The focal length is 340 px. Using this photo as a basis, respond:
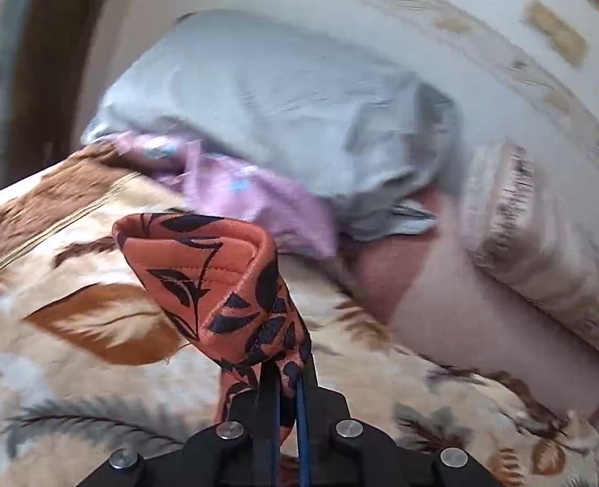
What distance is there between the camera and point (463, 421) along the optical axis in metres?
0.42

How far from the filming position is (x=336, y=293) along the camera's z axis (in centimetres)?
49.8

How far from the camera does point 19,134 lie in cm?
61.9

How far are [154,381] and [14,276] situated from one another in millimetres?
205

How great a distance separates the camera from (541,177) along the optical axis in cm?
47.1

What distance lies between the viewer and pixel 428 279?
20.46 inches

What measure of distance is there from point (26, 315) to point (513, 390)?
73.4 centimetres

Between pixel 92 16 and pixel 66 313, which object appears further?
pixel 92 16

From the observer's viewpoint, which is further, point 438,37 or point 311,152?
point 438,37

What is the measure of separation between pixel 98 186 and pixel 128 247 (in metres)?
0.44

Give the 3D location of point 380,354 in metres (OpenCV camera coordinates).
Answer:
(0.118, 0.158, 0.463)

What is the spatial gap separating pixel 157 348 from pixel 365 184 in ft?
1.18

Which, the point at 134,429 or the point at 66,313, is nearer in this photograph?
the point at 134,429

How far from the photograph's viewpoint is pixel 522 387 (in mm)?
477

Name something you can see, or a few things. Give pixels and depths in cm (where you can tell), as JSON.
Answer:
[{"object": "grey pillow", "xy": [282, 115], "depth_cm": 53.0}, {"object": "orange floral garment", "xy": [222, 282]}]

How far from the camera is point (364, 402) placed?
0.38m

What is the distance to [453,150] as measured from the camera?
2.254 ft

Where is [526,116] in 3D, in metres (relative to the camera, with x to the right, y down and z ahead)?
(0.518, -0.300, 0.612)
